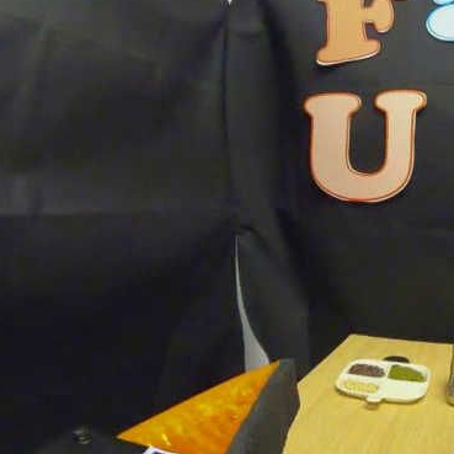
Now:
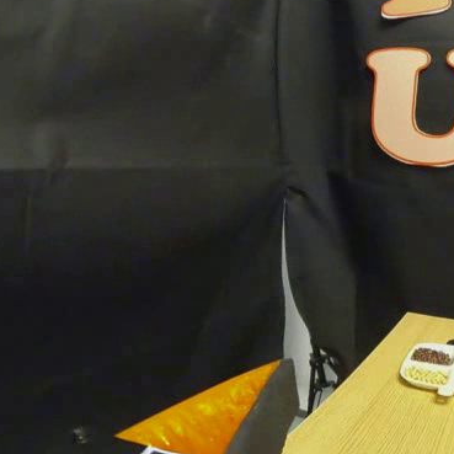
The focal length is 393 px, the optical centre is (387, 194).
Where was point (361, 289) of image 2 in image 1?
[311, 314]
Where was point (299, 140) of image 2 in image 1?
[246, 180]
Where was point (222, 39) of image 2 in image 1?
[172, 90]
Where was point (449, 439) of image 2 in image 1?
[378, 441]
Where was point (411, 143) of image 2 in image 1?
[346, 181]
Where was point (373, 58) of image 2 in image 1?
[309, 103]
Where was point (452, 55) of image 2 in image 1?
[379, 99]
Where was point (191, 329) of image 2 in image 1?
[157, 353]
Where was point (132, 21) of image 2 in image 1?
[92, 79]
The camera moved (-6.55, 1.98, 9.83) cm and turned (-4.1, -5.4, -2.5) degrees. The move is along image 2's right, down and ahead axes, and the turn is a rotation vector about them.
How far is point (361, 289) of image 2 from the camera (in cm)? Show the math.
In image 1: (311, 314)
Lens distortion: too large to triangulate
Depth by eye ≈ 109.8 cm
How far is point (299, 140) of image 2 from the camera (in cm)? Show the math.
In image 1: (246, 180)
Lens distortion: too large to triangulate
Depth by eye ≈ 103.4 cm
